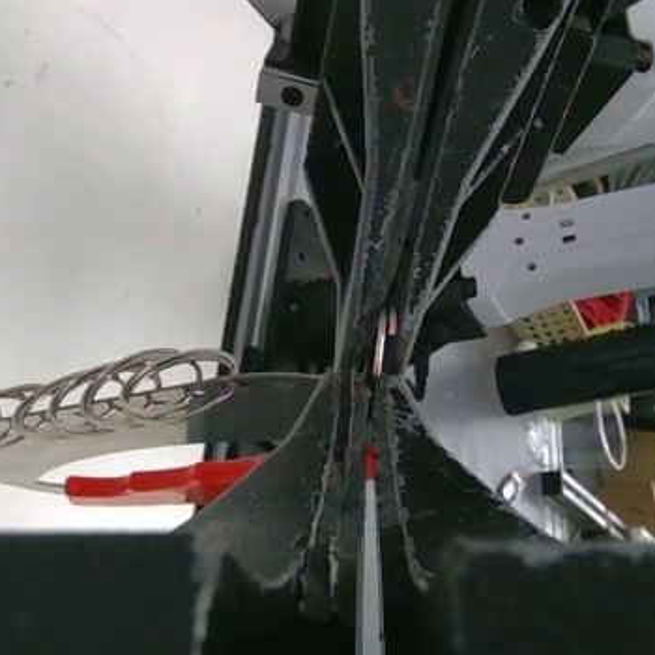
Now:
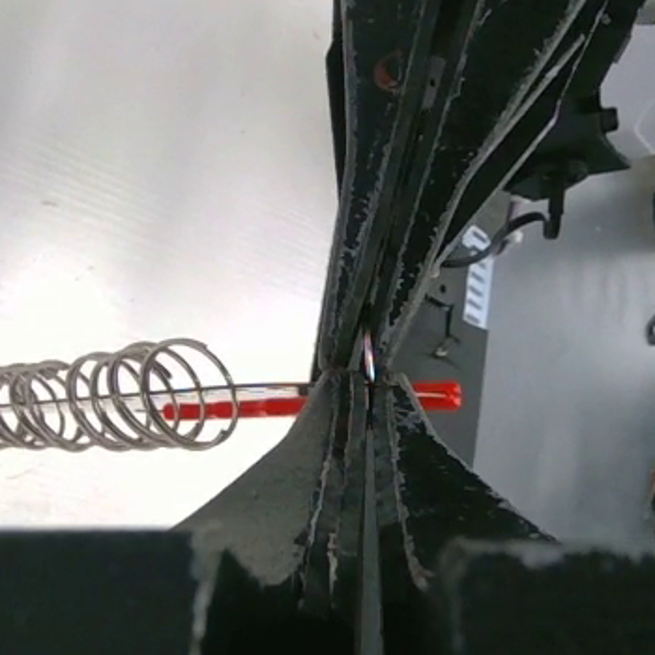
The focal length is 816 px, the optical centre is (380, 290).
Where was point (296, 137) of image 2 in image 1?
[178, 303]
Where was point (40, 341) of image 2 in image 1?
out of view
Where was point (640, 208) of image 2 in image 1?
[485, 377]
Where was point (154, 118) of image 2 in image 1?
[43, 280]
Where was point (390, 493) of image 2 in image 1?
on the gripper
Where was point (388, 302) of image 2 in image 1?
moved
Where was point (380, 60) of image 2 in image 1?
moved
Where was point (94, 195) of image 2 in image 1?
out of view
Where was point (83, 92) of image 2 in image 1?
out of view
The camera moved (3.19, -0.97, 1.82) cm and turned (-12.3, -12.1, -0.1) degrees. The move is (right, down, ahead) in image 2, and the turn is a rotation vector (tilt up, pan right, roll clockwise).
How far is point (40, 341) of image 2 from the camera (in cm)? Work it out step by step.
Match in image 1: out of view, so can't triangulate
Estimated depth ≈ 35.1 cm
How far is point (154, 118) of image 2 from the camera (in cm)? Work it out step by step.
Match in image 1: (43, 280)
Lens distortion: small
Without the rotation = (43, 280) rotated by (12.3, 12.1, 0.1) degrees = (226, 107)
Shift in x = 226 − 154 = 72 px
Pixels from centre = 226 − 380 = -154 px
Depth = (focal length × move right − pixels from centre × move ahead) ÷ shift = (816 × 3.19 − (-154) × 1.82) ÷ 72 = (2603.04 − (-280.28)) ÷ 72 = 2883.32 ÷ 72 = 40.0 cm
